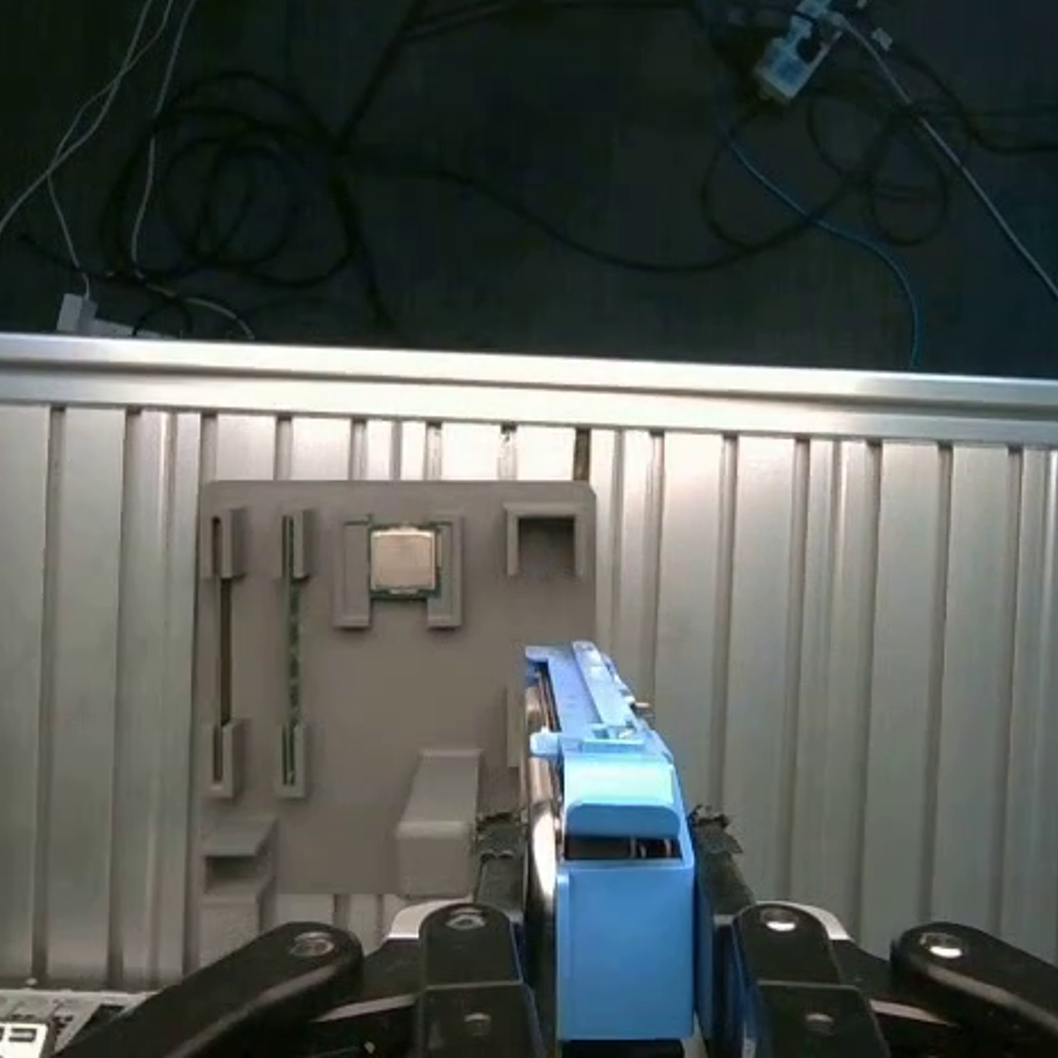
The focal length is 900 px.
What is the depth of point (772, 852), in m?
0.487
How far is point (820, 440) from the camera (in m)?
0.488
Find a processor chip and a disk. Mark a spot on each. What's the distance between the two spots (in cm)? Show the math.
Processor chip: pixel (408, 565), depth ≈ 46.0 cm
Disk: pixel (615, 890), depth ≈ 13.1 cm
Difference across the image ≈ 8.6 cm
Depth difference = 46.0 - 13.1 = 32.9 cm
Total distance = √(difference across the image² + depth difference²) = √(8.6² + 32.9²) = 34.0 cm
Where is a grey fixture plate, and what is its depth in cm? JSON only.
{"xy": [390, 738], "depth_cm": 47.3}
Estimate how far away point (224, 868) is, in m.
0.447
